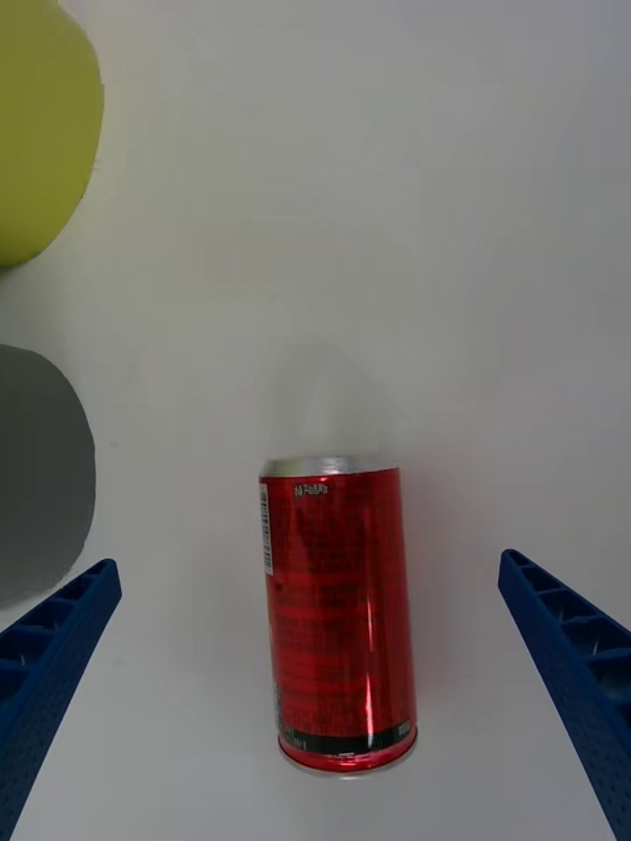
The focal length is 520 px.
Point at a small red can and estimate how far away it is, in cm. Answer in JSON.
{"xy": [338, 613], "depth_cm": 16.7}
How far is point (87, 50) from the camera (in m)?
0.28
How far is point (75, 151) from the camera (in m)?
0.28
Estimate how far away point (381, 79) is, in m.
0.21
